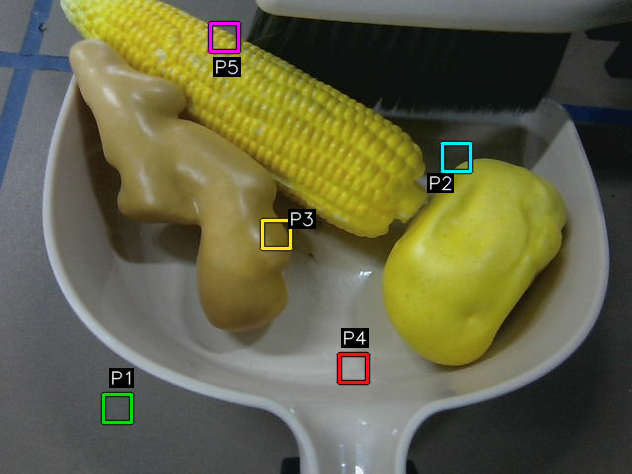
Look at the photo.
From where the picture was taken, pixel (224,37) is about 7.2 inches away.
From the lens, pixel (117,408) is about 7.9 inches away.
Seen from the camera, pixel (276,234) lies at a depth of 6.7 inches.
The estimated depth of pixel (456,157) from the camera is 9.2 inches.
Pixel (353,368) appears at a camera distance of 7.7 inches.
